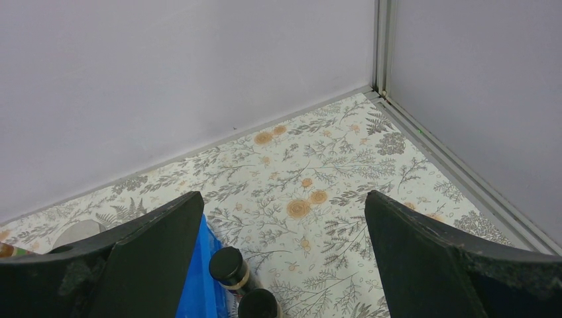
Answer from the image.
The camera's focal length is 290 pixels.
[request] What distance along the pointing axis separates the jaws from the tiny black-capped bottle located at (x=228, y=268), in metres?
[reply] About 0.034 metres
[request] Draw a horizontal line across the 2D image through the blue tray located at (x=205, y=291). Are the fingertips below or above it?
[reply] Above
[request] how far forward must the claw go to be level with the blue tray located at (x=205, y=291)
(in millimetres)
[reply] About 16 millimetres
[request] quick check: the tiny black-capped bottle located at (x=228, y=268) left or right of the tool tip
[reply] Left
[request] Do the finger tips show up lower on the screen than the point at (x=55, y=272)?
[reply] No
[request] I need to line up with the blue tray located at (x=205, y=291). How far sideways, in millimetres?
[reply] Left: 91 millimetres
